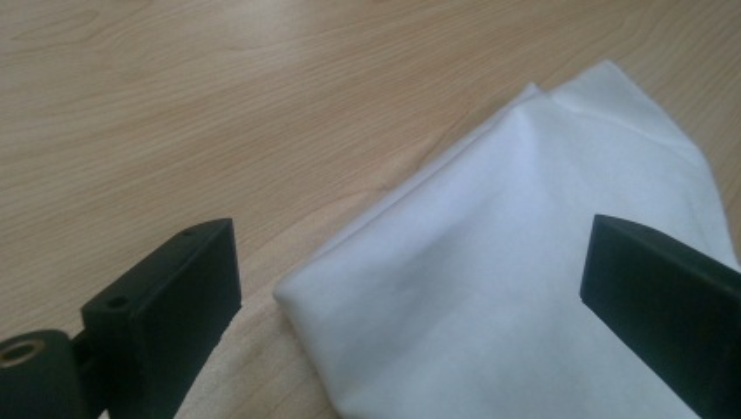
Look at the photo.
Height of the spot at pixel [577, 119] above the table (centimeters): 0.0
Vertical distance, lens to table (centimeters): 13.7
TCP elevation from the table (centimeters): 3.6
